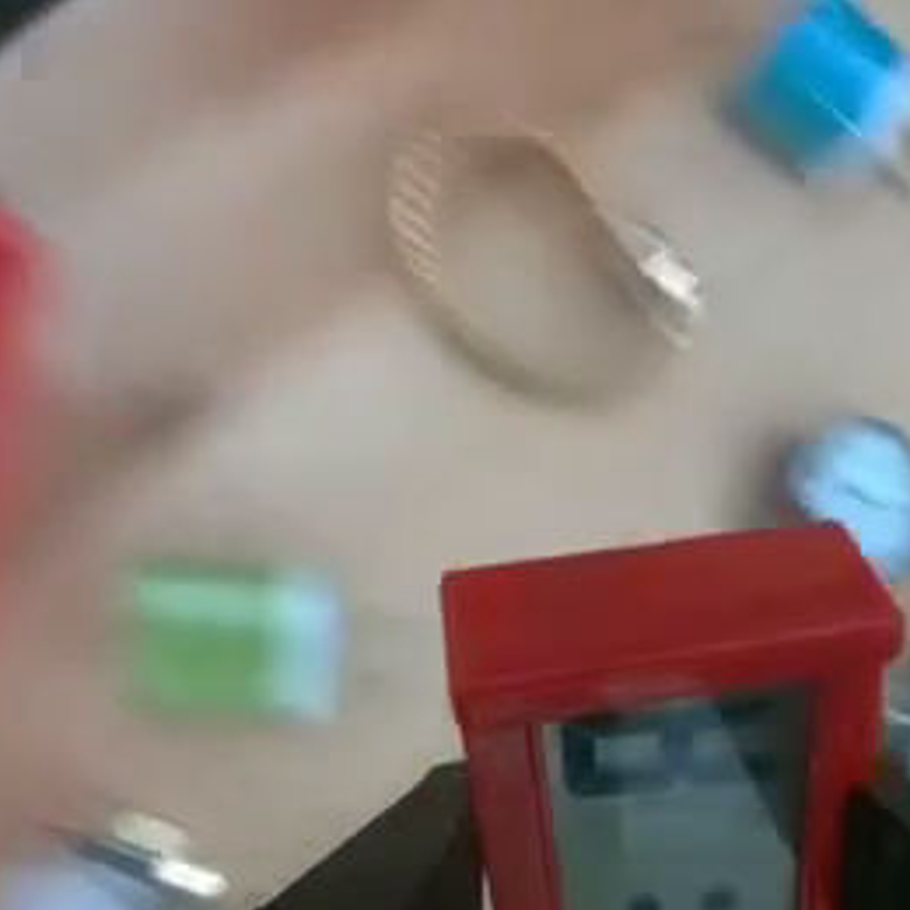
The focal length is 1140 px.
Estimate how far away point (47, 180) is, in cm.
22.3
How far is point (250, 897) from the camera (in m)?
0.234
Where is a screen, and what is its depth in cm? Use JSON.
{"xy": [663, 827], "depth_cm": 9.4}
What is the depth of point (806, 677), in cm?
8.7
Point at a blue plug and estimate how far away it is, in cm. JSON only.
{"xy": [834, 78], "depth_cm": 25.6}
